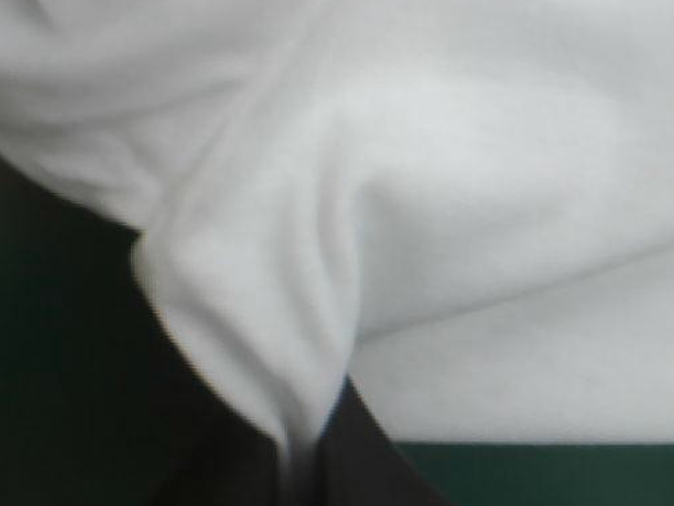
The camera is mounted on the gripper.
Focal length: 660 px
Q: Of pixel 646,328 and pixel 205,485, is the latter farther from the camera?
A: Nope.
Q: If I'm looking through this camera, how far away is pixel 609,443 (inches)?
A: 5.4 inches.
Q: I want to know how far pixel 138,177 is from the camera. Measure in inches.
A: 4.1 inches.
